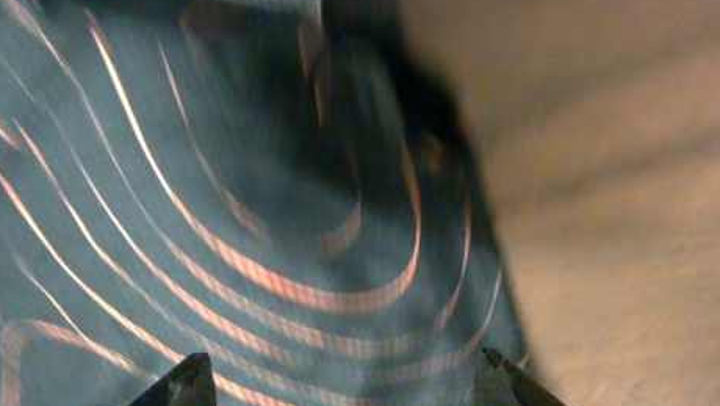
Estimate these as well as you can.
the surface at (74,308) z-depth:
13.4 cm.
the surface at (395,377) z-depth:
14.3 cm.
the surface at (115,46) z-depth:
12.0 cm.
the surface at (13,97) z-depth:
12.1 cm.
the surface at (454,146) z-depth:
12.9 cm.
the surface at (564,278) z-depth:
13.8 cm.
